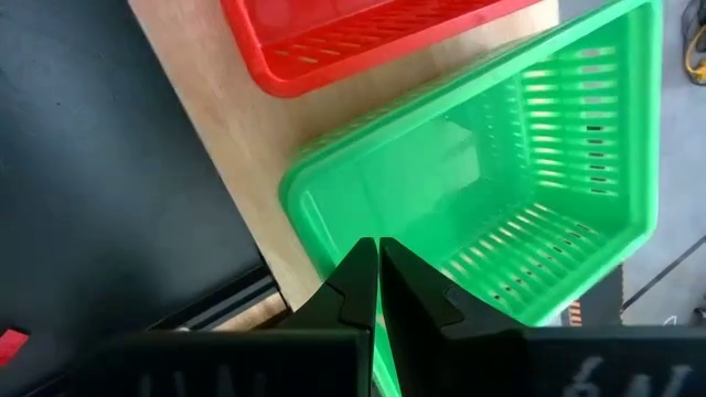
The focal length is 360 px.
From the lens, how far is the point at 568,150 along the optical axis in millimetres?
192

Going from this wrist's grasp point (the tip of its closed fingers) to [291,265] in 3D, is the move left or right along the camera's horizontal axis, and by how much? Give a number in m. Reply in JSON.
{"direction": "left", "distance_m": 0.039}

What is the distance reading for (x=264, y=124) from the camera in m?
0.145

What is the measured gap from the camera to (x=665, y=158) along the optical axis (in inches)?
82.02

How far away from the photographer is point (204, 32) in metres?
0.128

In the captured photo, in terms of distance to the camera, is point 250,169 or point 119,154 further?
point 119,154

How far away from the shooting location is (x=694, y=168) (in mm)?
2247

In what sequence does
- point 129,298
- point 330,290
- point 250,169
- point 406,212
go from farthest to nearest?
1. point 129,298
2. point 406,212
3. point 250,169
4. point 330,290

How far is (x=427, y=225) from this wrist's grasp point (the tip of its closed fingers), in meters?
0.087

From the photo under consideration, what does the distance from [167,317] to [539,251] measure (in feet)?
0.927

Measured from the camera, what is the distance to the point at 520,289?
16.8 cm

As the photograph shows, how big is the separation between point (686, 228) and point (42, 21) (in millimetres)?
3332

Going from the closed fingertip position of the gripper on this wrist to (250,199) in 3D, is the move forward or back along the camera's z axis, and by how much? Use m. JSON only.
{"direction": "forward", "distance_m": 0.043}

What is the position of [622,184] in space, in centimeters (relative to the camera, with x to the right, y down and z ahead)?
(13.7, -0.6, 17.8)

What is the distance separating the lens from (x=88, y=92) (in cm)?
23.4

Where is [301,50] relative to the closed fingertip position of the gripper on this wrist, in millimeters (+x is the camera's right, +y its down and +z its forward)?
(-27, -66, 7)

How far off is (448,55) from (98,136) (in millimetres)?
233

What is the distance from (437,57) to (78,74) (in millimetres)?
227

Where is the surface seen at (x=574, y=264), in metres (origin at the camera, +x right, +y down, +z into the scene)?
(0.110, 0.034, 0.175)

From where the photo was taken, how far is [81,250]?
0.255 meters

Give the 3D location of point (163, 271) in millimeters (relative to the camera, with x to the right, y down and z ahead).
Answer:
(-150, 61, 283)

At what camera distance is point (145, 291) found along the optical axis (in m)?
0.281

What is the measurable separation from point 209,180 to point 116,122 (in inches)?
2.86

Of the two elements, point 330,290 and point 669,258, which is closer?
point 330,290

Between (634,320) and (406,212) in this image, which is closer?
(406,212)

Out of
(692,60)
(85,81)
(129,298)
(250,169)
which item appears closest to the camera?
(250,169)

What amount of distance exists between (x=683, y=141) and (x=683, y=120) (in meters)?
0.137
